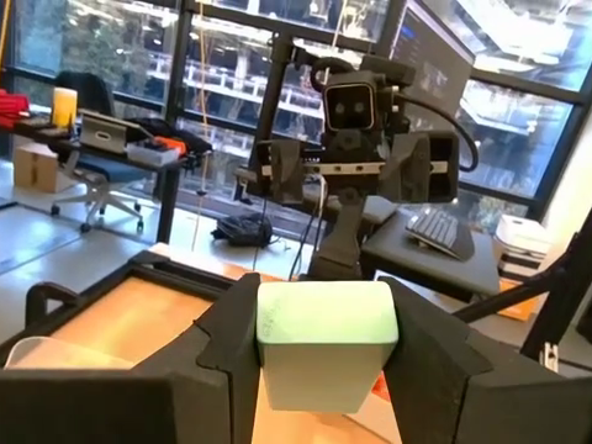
nearer the camera, the spot at pixel 517,27 or the spot at pixel 32,267 ... the spot at pixel 32,267
depth reading for the spot at pixel 556,111 ... 316 cm
straight-line distance the spot at pixel 556,111 to the spot at pixel 401,370 ... 378 cm
the spot at pixel 456,287 / the spot at pixel 237,138 distance ... 280 cm
the spot at pixel 237,138 range from camera ... 349 cm
depth at the spot at pixel 401,370 ... 8 cm
